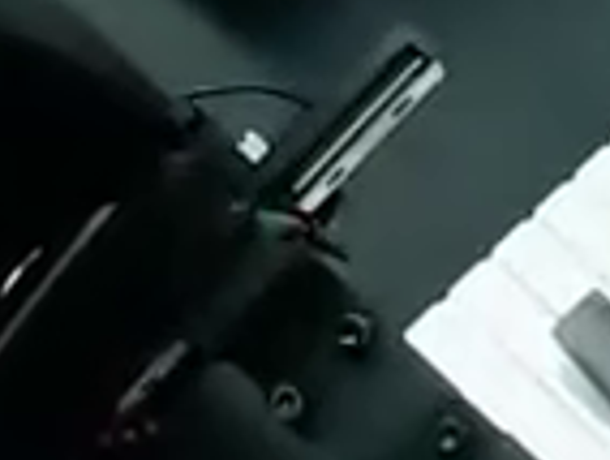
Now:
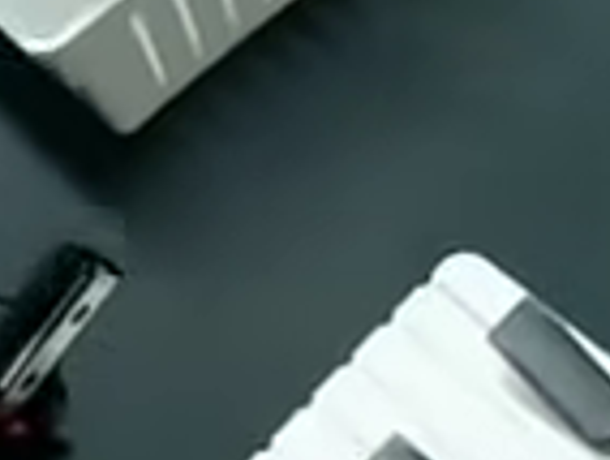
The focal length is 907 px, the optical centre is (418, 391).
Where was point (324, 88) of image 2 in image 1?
out of view
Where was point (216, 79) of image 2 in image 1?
out of view
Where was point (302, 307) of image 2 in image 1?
[475, 160]
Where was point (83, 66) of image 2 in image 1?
out of view
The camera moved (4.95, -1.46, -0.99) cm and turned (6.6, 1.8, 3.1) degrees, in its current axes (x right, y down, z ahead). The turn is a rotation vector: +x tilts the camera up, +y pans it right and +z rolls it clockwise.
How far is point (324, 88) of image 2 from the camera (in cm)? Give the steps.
In image 1: out of view, so can't triangulate
Depth ≈ 36.7 cm
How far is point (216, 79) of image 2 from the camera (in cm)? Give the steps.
In image 1: out of view, so can't triangulate
Depth ≈ 37.4 cm
